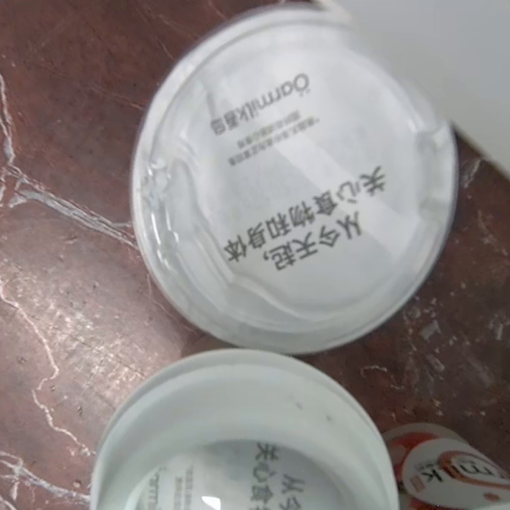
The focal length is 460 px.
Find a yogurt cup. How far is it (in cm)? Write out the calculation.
Position in the image: (296, 160)
Edges: (167, 77), (404, 302)
Apparent size = sqrt((404 - 167)^2 + (302 - 77)^2) = 327 px
Real size: about 7.1 cm
Depth = focal length * real size / apparent size = 460 * 7.1 / 327 = 10.0 cm
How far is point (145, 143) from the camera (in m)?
0.103
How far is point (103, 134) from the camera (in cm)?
16.0
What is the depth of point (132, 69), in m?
0.155
